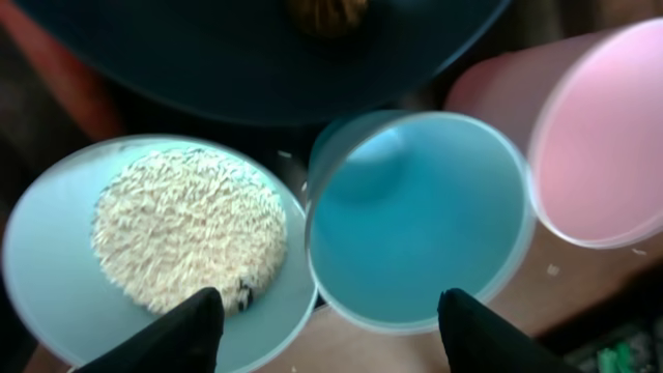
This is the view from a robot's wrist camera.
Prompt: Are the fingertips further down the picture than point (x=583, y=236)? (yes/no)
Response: Yes

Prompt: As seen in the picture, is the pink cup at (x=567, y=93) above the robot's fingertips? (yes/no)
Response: Yes

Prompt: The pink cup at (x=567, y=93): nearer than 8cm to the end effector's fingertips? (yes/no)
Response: No

